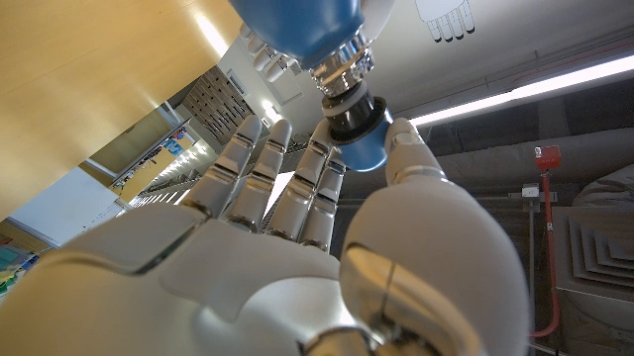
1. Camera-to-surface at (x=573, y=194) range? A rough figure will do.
About 1.8 m
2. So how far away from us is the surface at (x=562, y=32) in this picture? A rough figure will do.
About 2.7 m
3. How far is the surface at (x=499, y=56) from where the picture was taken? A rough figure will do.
About 3.0 m
